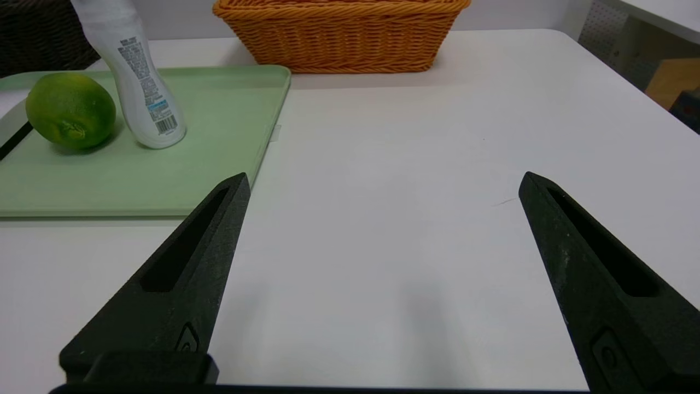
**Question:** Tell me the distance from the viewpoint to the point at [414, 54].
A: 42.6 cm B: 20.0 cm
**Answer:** A

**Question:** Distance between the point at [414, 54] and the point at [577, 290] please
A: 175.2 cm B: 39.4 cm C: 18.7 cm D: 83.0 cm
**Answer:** B

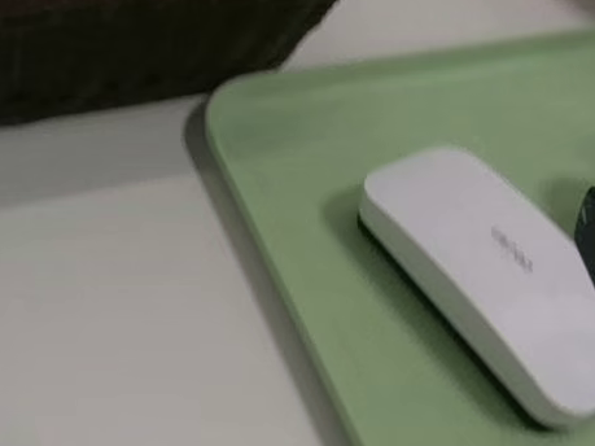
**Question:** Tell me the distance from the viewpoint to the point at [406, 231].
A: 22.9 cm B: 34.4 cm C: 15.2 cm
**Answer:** B

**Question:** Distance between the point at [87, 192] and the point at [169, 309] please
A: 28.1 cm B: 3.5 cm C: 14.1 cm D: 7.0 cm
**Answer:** D

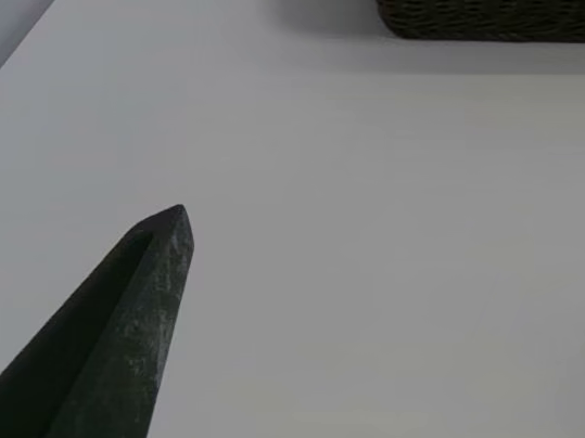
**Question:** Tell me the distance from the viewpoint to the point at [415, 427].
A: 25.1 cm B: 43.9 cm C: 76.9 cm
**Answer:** A

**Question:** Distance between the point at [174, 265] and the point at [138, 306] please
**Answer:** 1.9 cm

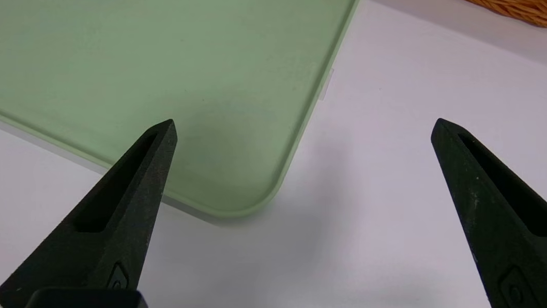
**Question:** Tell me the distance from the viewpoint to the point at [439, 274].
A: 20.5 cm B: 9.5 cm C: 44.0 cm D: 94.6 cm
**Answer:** A

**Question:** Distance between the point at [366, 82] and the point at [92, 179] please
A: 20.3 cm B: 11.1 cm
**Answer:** A

